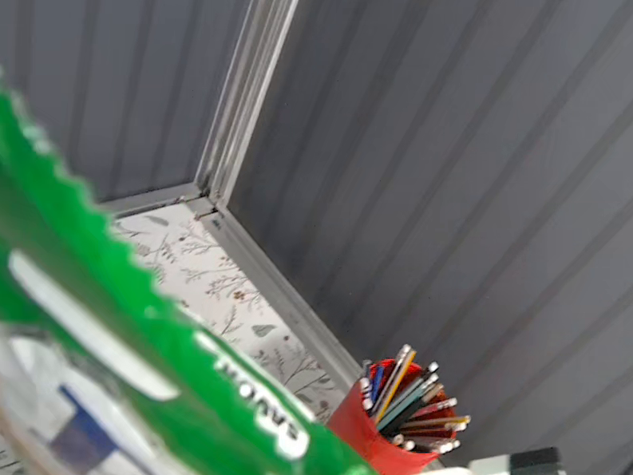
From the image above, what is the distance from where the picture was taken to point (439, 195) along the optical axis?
0.60m

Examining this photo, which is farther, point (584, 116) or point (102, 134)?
point (102, 134)

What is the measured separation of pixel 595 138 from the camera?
1.543 feet

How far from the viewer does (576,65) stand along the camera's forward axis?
0.47 meters

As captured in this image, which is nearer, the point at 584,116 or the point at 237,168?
the point at 584,116

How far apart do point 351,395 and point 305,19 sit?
0.42 m

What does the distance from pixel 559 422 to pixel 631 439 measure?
3.17 inches

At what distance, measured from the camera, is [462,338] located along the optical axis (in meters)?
0.63

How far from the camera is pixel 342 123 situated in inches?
26.74

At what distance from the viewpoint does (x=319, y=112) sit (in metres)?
0.70

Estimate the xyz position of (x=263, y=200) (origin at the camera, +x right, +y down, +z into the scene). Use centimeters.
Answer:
(-6.8, -4.6, 82.1)

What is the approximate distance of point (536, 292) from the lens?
0.55 metres

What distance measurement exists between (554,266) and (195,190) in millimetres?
531

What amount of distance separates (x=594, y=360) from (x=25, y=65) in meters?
0.62

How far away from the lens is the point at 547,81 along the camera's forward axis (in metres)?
0.49

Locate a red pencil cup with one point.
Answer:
(381, 432)

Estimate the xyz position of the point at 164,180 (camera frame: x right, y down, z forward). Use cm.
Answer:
(-20.2, -7.0, 82.1)

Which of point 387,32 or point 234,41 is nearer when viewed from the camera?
point 387,32

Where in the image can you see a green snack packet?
(117,352)
